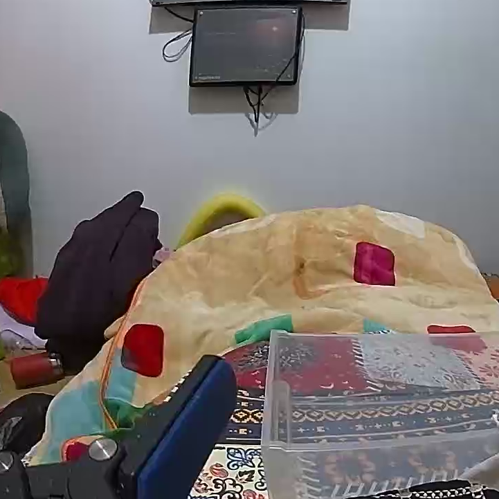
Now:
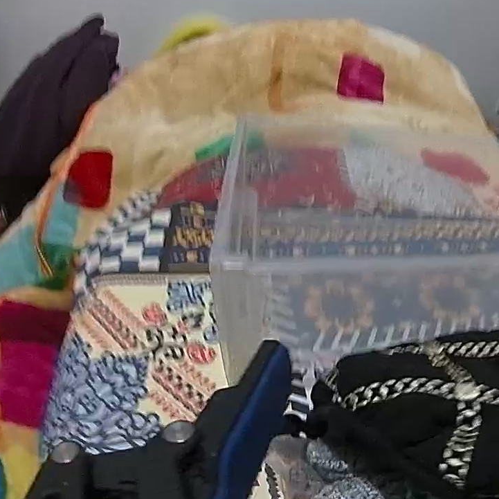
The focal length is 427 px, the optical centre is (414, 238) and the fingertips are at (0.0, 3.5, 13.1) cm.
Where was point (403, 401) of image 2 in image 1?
out of view
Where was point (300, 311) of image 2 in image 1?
[322, 471]
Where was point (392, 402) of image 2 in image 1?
out of view
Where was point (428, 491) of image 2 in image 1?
out of view
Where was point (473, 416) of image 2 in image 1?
out of view
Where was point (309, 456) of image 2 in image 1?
out of view
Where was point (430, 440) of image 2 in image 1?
out of view
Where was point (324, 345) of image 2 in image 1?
[339, 493]
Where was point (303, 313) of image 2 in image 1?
[324, 473]
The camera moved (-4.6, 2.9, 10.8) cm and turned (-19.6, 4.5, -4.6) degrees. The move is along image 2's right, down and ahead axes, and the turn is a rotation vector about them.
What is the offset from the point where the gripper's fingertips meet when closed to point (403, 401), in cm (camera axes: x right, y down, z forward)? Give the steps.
In image 1: out of view, so can't triangulate
Depth ≈ 13.0 cm
Right of the camera ≈ -0.3 cm
Down from the camera ≈ 5.2 cm
From the fingertips = (right, down, depth) - fingertips = (-0.3, 5.2, 13.0) - (0.0, 3.5, 13.1) = (-0.3, 1.7, -0.1) cm
Would the fingertips close on that exact spot? maybe
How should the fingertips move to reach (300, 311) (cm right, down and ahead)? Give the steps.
In image 1: (322, 471)
Lens distortion: too large to triangulate
Depth ≈ 17.4 cm
Right of the camera ≈ -4.8 cm
Down from the camera ≈ 3.1 cm
From the fingertips = (right, down, depth) - fingertips = (-4.8, 3.1, 17.4) - (0.0, 3.5, 13.1) = (-4.8, -0.4, 4.3) cm
Would the fingertips close on that exact spot? no
